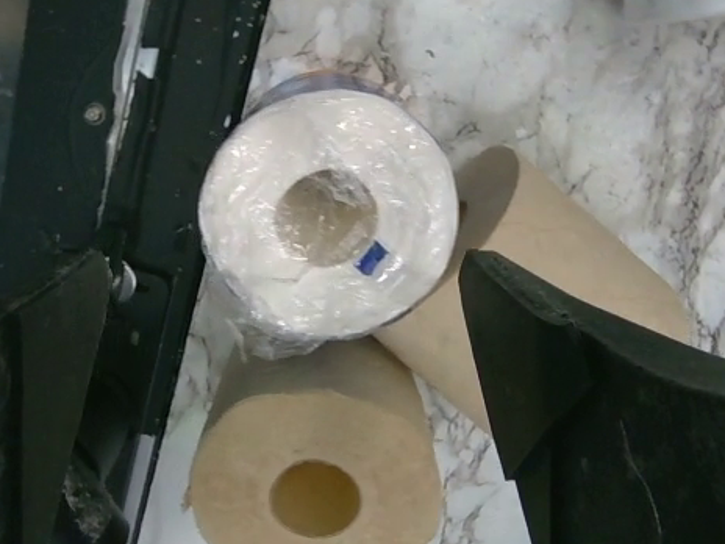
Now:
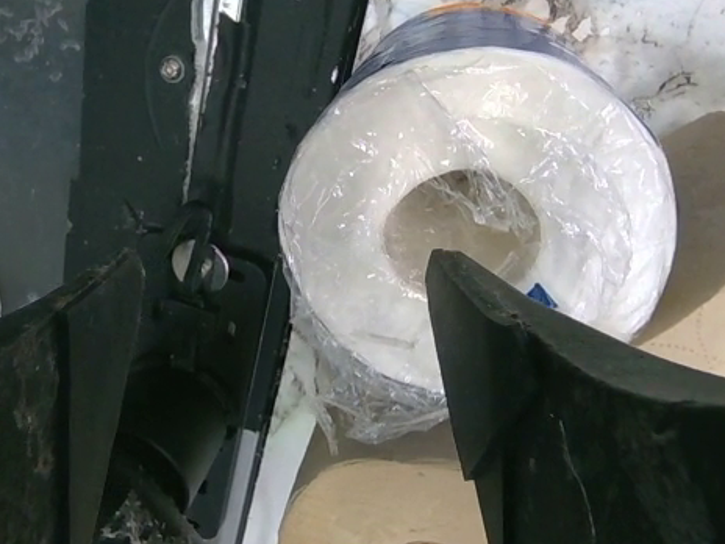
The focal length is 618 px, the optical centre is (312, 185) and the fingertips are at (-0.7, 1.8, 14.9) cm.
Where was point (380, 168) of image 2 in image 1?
[272, 168]
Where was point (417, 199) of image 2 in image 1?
[298, 187]
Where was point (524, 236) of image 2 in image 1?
[366, 210]
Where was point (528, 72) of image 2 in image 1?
[365, 102]
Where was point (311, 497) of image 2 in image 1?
[217, 436]
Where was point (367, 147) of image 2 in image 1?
[262, 155]
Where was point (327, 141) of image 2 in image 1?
[233, 154]
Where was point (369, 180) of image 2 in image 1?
[265, 177]
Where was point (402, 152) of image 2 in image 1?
[287, 156]
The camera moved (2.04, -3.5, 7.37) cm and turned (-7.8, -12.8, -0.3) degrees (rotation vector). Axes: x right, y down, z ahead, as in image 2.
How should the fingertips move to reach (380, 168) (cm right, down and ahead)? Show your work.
Same point in image 1: (272, 168)
Lens distortion: small
With the camera's turn undone = (272, 168) rotated by (7.8, 12.8, 0.3) degrees = (412, 82)
Parallax in y = 82 − 168 = -86 px
Pixels from centre = 82 − 185 = -103 px
Depth = (focal length × move down − pixels from centre × move ahead) / parallax = (618 × (-3.5) − (-103) × 7.37) / (-86) = (-2163 − (-759.11)) / (-86) = -1403.89 / (-86) = 16.3 cm
Right of the camera = (x − centre x) × depth / focal length = (380 − 312) × 16.3 / 618 = 1.8 cm
Down from the camera = (y − centre y) × depth / focal length = (168 − 185) × 16.3 / 618 = -0.4 cm
Offset = (right, down, depth) − fingertips = (1.8, -0.4, 16.3) − (-0.7, 1.8, 14.9) = (2.5, -2.2, 1.4) cm
Would closing now pinch that exact spot? no
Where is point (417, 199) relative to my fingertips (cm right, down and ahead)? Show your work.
Same point in image 1: (298, 187)
Lens distortion: small
With the camera's turn undone = (298, 187) rotated by (7.8, 12.8, 0.3) degrees = (439, 101)
Parallax in y = 101 − 199 = -98 px
Pixels from centre = 101 − 185 = -84 px
Depth = (focal length × move down − pixels from centre × move ahead) / parallax = (618 × (-3.5) − (-84) × 7.37) / (-98) = (-2163 − (-619.08)) / (-98) = -1543.92 / (-98) = 15.8 cm
Right of the camera = (x − centre x) × depth / focal length = (417 − 312) × 15.8 / 618 = 2.7 cm
Down from the camera = (y − centre y) × depth / focal length = (199 − 185) × 15.8 / 618 = 0.4 cm
Offset = (right, down, depth) − fingertips = (2.7, 0.4, 15.8) − (-0.7, 1.8, 14.9) = (3.4, -1.4, 0.9) cm
Would closing now pinch that exact spot? no
